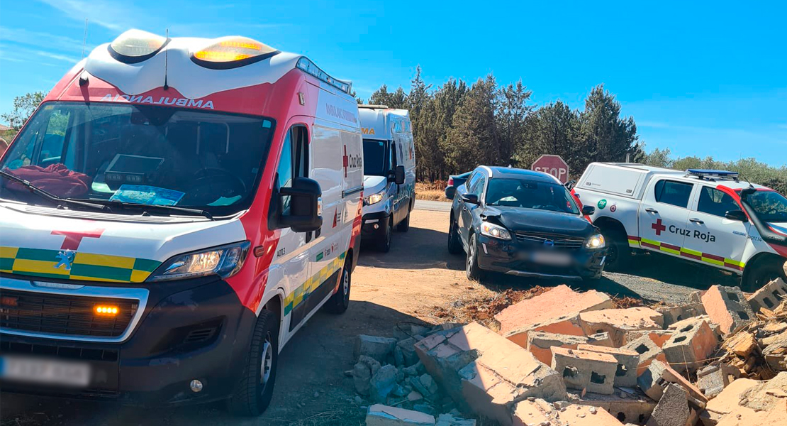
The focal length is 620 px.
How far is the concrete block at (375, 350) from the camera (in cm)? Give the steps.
Edges: (354, 343), (395, 348)
Physical span ≈ 36.3 cm
Span in pixels = √((395 - 354)² + (348 - 343)²) = 41 px
Depth = focal length · physical span / span in pixels = 620 · 36.3 / 41 = 548.9 cm
